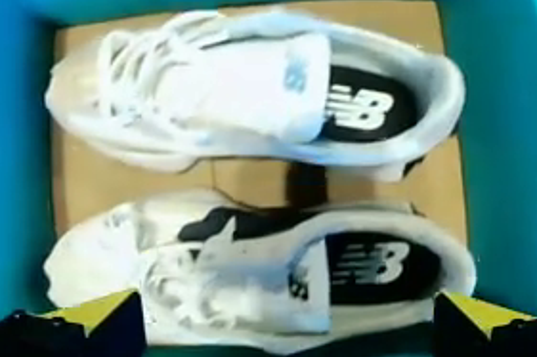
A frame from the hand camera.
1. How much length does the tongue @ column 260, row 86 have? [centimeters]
9.0 centimeters.
